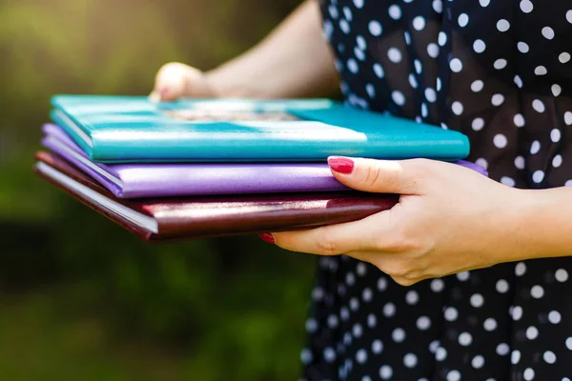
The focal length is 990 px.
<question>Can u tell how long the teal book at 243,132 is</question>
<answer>26.1 cm.</answer>
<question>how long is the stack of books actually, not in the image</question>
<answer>26.5 cm.</answer>
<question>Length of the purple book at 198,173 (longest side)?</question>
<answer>25.7 cm.</answer>
